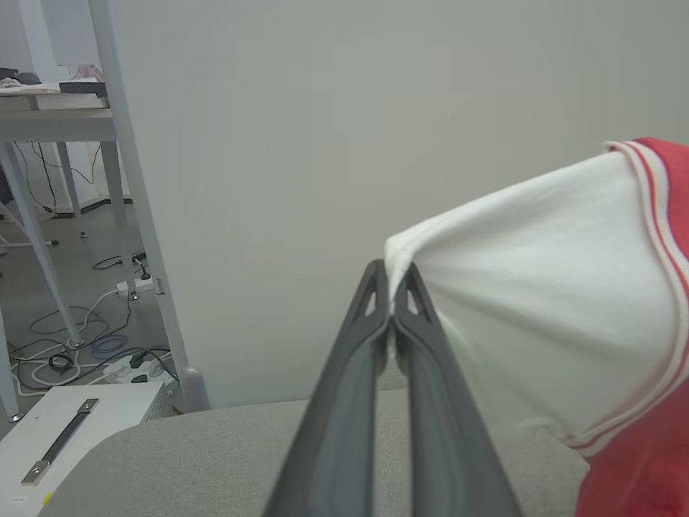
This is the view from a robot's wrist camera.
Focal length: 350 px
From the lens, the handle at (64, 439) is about 73.2 cm away.
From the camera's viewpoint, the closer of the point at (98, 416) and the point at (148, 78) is the point at (148, 78).
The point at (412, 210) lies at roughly 60.3 cm from the camera.
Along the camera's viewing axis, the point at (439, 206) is 59.6 cm out.
